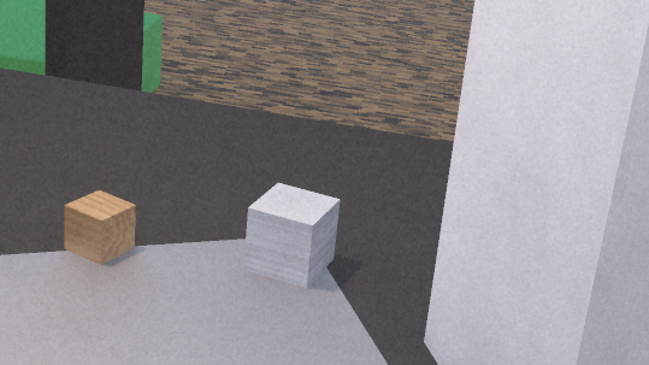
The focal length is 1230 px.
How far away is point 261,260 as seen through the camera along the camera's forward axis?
85.0cm

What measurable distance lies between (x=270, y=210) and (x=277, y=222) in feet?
0.04

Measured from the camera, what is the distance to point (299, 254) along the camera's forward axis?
836 millimetres

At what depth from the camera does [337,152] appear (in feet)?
3.49

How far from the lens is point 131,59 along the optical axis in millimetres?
2948

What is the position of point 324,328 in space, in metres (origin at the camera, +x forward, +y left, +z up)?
(0.798, 0.000, -0.095)

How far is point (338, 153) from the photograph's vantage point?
3.481ft

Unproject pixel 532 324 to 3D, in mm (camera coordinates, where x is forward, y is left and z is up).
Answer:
(640, -110, -75)

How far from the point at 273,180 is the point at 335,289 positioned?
0.18 m

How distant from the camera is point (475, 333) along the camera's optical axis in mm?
714

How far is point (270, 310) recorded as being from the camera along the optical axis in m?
0.81

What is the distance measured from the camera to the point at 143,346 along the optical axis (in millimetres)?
760
